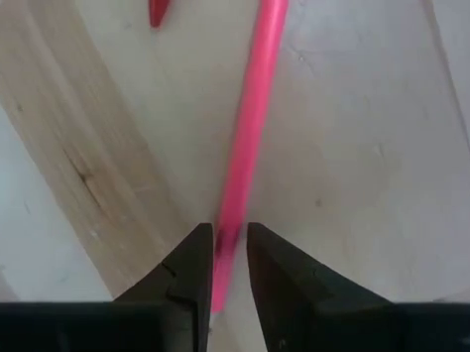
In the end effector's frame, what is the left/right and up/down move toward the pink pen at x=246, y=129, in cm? Shift 0.4 centimetres right and 3.5 centimetres up.
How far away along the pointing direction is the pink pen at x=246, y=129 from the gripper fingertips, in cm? Looks like 0.5 centimetres.
